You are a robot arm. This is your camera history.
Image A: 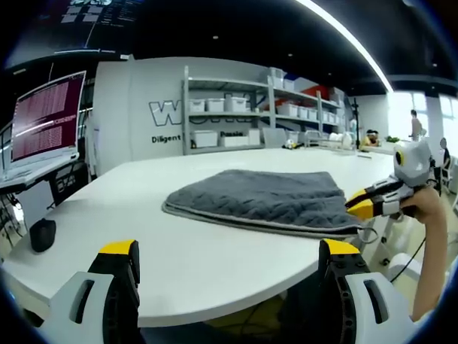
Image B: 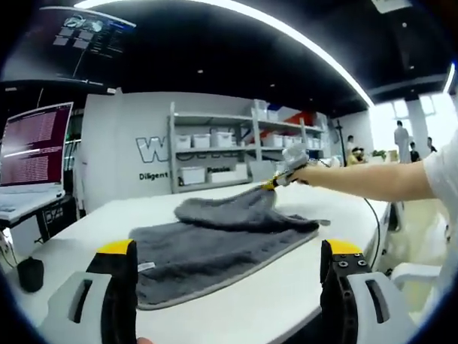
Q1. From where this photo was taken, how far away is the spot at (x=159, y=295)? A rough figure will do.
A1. 13 cm

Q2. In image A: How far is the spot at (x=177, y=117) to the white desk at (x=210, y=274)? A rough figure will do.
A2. 292 cm

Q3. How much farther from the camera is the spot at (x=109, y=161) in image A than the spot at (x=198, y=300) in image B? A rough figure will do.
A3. 201 cm

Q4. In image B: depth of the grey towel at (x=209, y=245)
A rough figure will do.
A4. 28 cm

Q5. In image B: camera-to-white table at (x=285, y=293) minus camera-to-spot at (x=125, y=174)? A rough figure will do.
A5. -224 cm

